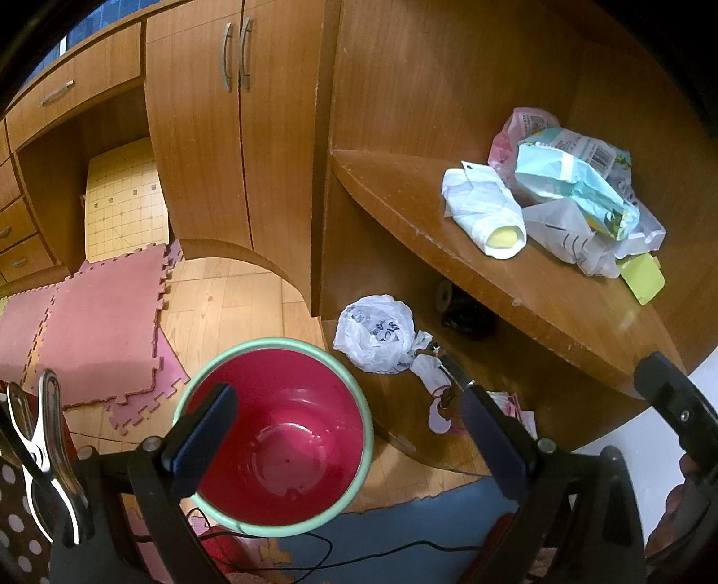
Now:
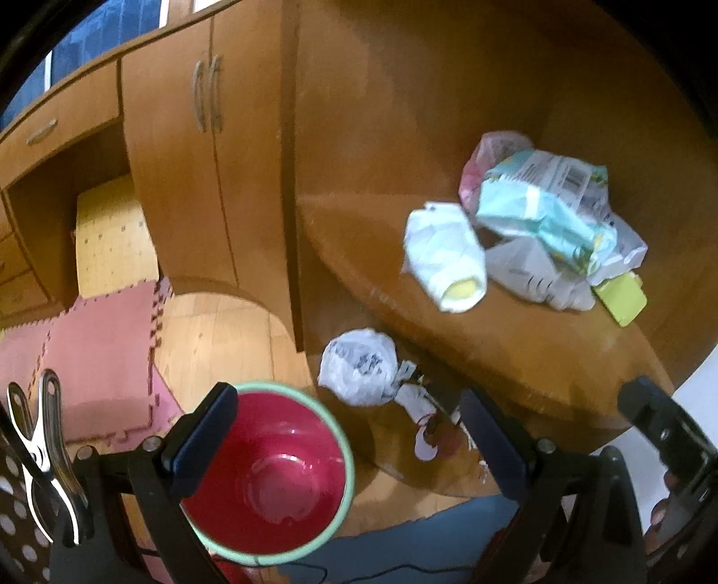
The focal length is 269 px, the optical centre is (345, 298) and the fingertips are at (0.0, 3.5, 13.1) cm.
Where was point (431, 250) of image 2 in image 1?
[472, 201]
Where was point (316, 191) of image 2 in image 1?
[350, 146]
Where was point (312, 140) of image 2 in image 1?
[350, 96]
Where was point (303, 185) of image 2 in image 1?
[337, 139]
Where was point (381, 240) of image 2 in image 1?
[419, 191]
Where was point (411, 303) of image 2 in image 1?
[456, 245]
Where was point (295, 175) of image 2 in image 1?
[329, 129]
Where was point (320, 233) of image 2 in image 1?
[358, 180]
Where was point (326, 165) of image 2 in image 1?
[363, 122]
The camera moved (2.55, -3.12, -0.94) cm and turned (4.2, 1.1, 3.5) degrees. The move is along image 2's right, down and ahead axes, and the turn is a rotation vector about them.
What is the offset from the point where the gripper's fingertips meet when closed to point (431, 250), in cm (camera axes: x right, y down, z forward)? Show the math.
Match in image 1: (472, 201)
Lens distortion: too large to triangulate
Depth by eye ≈ 20.2 cm
Right of the camera ≈ 6.8 cm
Down from the camera ≈ -3.8 cm
From the fingertips = (right, down, depth) - fingertips = (6.8, -3.8, 20.2) - (0.0, 3.5, 13.1) = (6.8, -7.3, 7.1) cm
If I closed now, would that point be between the fingertips? no
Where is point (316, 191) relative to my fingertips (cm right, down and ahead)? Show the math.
Match in image 1: (350, 146)
Lens distortion: too large to triangulate
Depth by eye ≈ 31.5 cm
Right of the camera ≈ -3.7 cm
Down from the camera ≈ -13.3 cm
From the fingertips = (right, down, depth) - fingertips = (-3.7, -13.3, 31.5) - (0.0, 3.5, 13.1) = (-3.7, -16.8, 18.4) cm
If I closed now, would that point be between the fingertips? no
